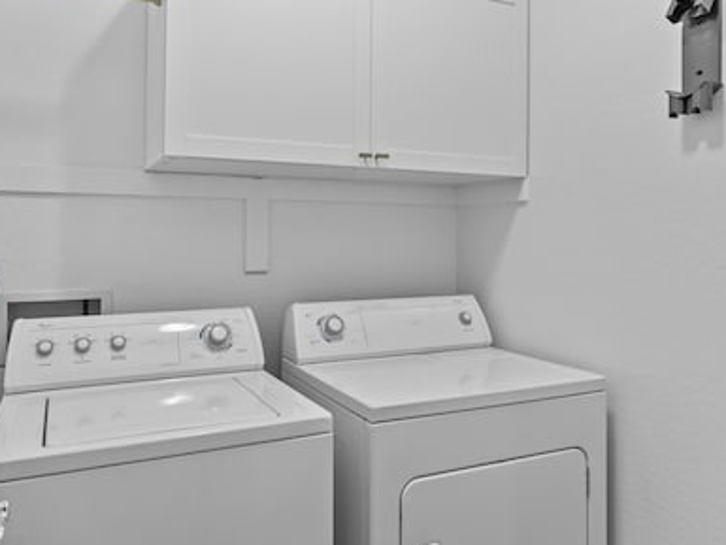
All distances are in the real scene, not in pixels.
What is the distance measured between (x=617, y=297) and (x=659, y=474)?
0.49 meters

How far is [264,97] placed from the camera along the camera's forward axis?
1.62 m

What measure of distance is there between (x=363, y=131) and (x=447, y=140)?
0.30m

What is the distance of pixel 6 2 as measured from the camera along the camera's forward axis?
164 centimetres

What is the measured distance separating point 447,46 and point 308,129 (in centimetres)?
57

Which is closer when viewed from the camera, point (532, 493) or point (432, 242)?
point (532, 493)

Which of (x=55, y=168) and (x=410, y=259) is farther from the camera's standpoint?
(x=410, y=259)

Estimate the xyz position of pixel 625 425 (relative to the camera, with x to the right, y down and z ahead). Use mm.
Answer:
(735, 433, 1621)

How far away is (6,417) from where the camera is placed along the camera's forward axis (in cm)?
121

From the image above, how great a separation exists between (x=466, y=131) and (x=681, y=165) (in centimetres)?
65

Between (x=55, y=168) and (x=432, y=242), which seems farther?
(x=432, y=242)

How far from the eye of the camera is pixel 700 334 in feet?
4.72

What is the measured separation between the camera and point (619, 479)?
5.37 feet

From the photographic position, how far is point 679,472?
148cm

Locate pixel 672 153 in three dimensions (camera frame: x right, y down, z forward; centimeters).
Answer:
(79, -30, 151)

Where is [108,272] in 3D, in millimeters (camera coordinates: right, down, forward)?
(-801, 1, 1750)

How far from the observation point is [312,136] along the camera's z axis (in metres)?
1.67

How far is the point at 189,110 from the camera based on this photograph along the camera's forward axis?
1.52m

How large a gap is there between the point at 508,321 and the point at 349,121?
0.92 m

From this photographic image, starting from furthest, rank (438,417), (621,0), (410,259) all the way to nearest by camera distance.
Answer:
(410,259) > (621,0) > (438,417)

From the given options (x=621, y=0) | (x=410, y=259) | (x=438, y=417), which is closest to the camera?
(x=438, y=417)

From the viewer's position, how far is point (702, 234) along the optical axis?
4.71 ft

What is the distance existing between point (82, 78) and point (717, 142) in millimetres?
1761
